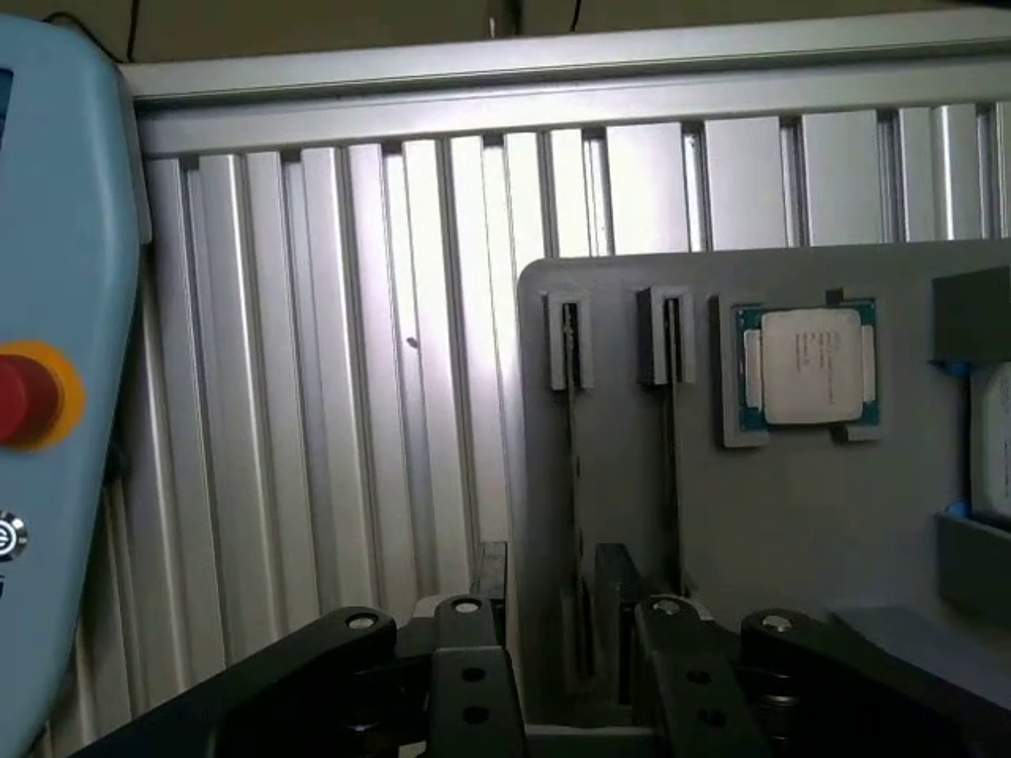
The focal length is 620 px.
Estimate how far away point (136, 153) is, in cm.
22.1
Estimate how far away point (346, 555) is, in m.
0.250
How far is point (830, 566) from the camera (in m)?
0.245
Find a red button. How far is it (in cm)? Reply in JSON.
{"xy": [29, 390], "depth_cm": 19.3}
